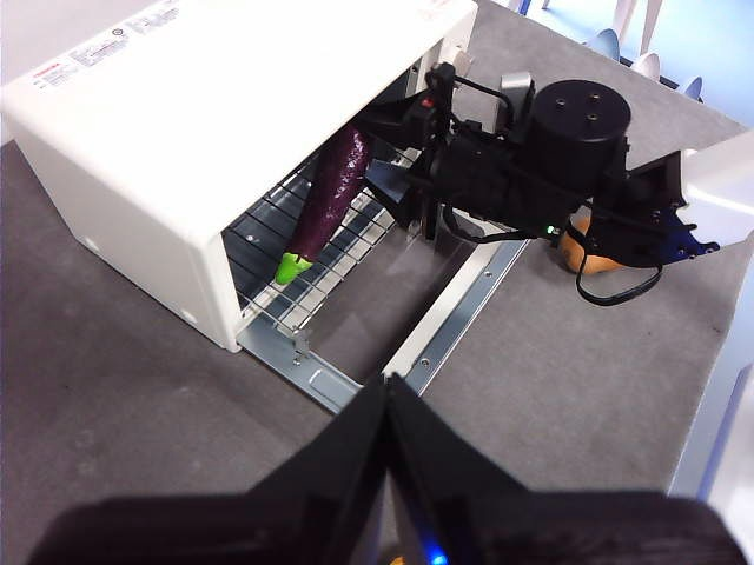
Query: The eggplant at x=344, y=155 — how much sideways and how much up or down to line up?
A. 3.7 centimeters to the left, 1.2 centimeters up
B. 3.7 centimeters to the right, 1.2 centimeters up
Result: A.
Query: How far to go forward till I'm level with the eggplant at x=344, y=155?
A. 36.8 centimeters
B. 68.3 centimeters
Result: A.
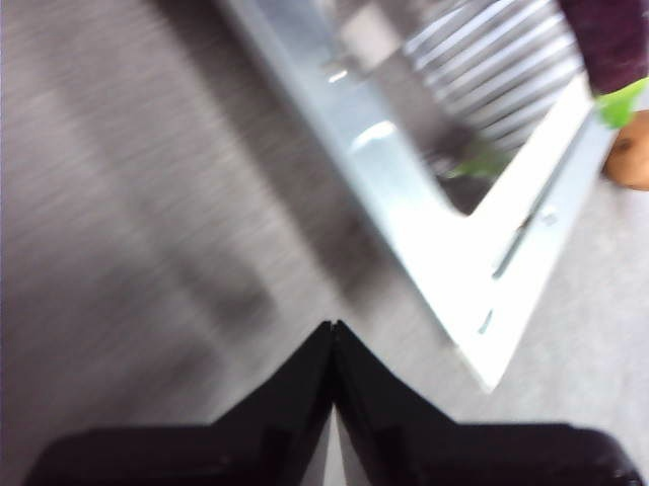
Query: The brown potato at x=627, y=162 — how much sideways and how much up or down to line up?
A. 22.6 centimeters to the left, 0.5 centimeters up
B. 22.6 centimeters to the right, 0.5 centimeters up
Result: B.
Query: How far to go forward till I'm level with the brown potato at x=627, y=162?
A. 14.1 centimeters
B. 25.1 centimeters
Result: B.
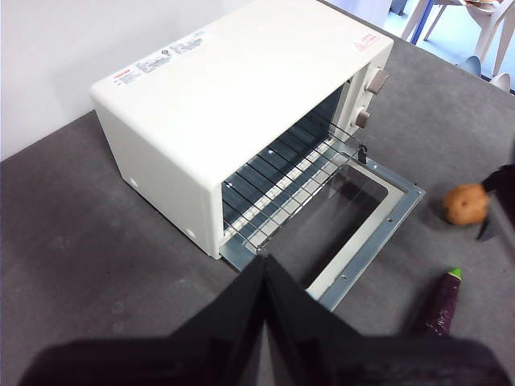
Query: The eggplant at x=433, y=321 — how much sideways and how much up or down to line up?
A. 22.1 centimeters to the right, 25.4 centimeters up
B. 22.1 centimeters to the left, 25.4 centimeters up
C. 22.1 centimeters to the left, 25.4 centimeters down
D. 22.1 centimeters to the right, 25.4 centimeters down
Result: D.
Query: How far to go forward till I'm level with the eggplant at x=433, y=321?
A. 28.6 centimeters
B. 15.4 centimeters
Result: A.
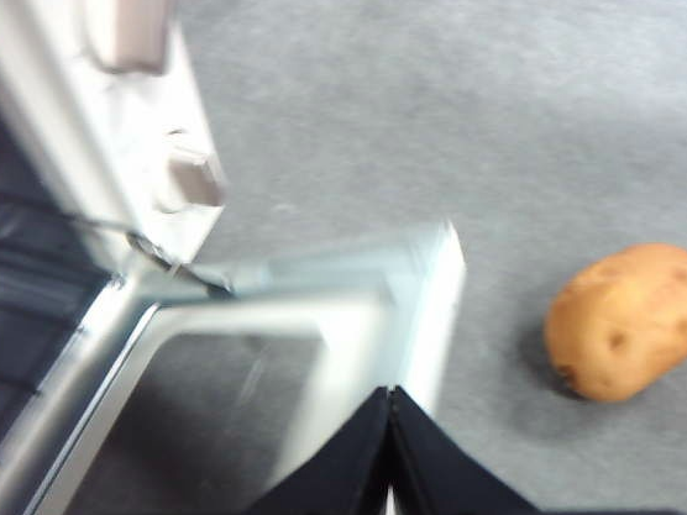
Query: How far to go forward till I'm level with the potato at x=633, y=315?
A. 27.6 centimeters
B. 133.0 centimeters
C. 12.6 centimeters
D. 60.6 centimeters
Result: C.
